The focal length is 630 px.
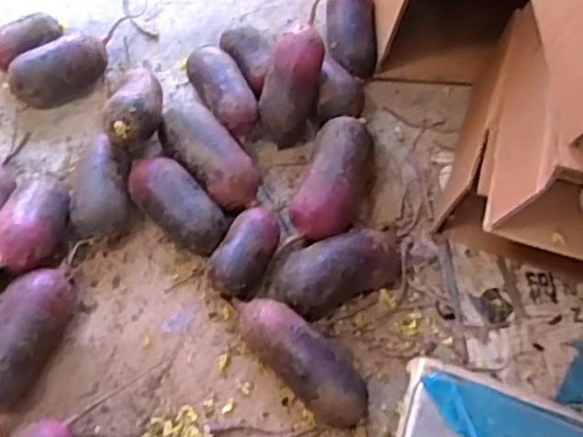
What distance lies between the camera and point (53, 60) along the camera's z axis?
69.5cm

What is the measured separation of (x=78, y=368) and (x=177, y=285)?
0.407 feet

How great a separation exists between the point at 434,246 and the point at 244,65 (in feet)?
0.987

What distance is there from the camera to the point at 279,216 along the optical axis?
70.0 centimetres

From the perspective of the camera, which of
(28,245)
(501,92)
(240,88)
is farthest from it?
(240,88)

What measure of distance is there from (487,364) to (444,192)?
18.9 centimetres

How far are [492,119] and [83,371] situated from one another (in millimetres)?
470

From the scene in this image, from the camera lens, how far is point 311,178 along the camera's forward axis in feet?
2.194

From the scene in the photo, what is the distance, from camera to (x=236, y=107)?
0.697m

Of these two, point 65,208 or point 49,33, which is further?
point 49,33

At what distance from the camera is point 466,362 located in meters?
0.653

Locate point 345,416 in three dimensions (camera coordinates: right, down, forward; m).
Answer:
(0.046, 0.172, 0.577)

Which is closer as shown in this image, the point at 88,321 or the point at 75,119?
the point at 88,321

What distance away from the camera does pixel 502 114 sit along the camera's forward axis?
2.039 ft

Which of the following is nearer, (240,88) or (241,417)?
(241,417)

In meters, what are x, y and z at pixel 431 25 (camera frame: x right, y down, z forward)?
(0.188, -0.265, 0.857)

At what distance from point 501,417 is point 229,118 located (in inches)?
15.52

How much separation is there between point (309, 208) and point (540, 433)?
279 millimetres

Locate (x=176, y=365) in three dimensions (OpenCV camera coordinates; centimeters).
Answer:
(-11.3, 14.2, 62.6)

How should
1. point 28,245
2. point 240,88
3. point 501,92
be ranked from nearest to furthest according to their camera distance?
point 28,245
point 501,92
point 240,88

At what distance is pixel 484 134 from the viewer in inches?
25.08

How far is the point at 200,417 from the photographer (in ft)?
1.999

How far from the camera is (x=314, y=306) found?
2.030ft
